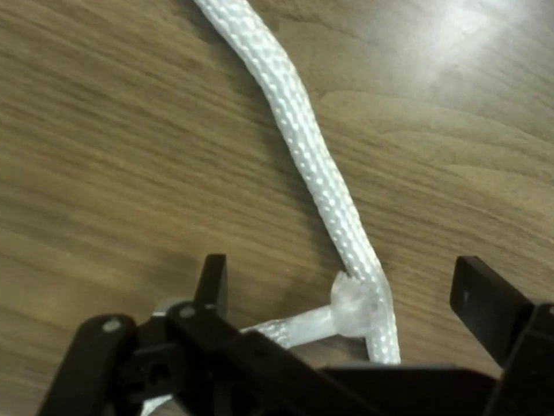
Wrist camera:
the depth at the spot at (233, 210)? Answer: 16.4 cm.
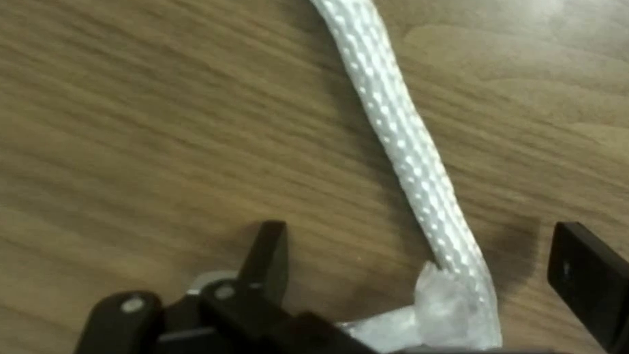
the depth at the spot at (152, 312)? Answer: 10.5 cm.
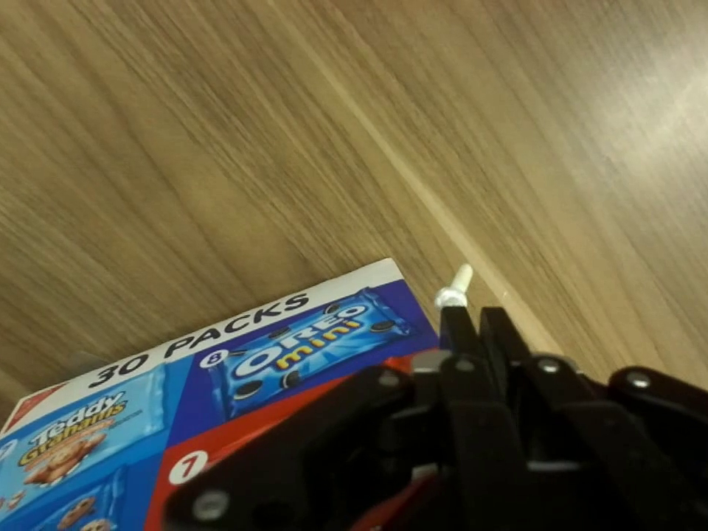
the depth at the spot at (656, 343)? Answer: 36.1 cm.
